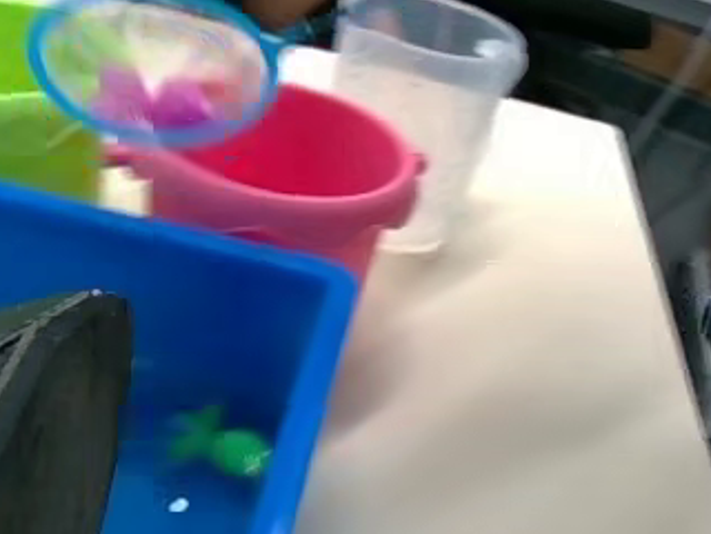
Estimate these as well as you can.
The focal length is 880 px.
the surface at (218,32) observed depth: 29.8 centimeters
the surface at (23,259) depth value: 29.0 centimeters
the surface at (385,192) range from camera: 29.6 centimeters
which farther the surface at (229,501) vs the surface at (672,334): the surface at (672,334)
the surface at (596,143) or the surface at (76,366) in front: the surface at (76,366)
